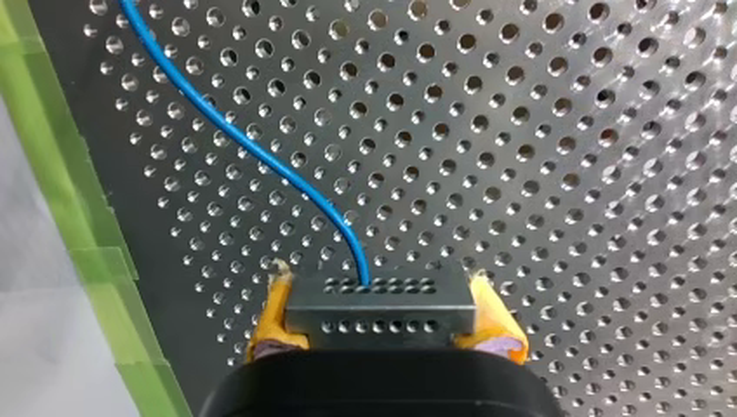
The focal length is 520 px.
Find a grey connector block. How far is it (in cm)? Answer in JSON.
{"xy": [379, 313], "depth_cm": 11.2}
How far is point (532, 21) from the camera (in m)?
0.246
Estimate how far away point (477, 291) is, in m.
0.124
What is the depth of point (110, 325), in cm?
36.3
